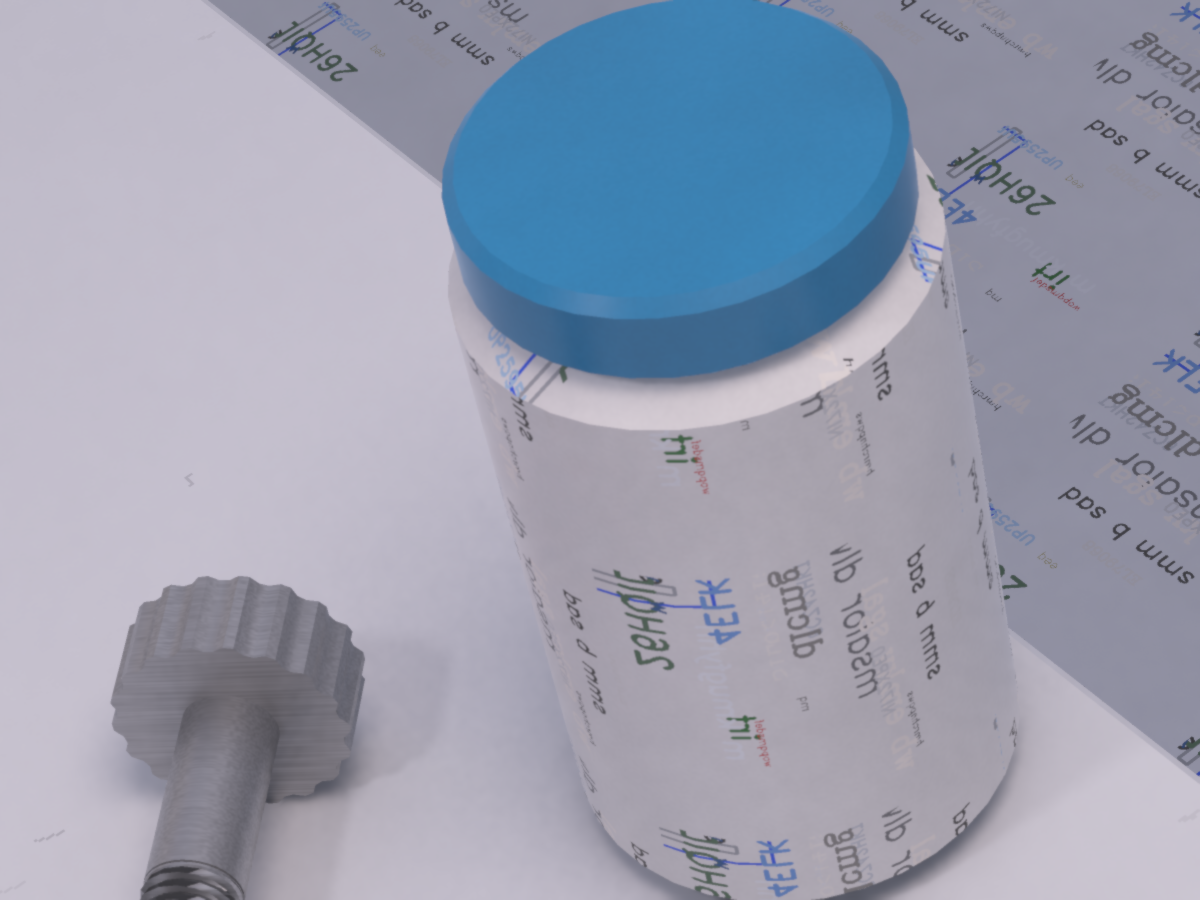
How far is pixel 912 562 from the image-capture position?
1.859ft

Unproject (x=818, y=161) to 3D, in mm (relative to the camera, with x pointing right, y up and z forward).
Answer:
(29, 38, 536)

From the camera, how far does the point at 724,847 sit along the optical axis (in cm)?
59.9

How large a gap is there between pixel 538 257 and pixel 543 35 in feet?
5.538

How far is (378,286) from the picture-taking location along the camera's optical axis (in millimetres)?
727

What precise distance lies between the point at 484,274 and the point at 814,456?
0.167ft

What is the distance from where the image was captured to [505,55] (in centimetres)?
220.2

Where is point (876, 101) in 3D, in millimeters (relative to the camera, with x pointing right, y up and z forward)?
(37, 47, 543)

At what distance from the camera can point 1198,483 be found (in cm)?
189.4

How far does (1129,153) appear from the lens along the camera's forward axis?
2060mm

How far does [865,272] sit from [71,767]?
190 mm

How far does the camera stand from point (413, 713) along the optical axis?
0.654 metres

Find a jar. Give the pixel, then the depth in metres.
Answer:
(736,443), 0.536 metres

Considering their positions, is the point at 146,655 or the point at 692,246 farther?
the point at 146,655

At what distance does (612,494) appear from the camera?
0.547 m

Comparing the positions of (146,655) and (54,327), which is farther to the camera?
(54,327)

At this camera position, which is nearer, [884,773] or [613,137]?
[613,137]
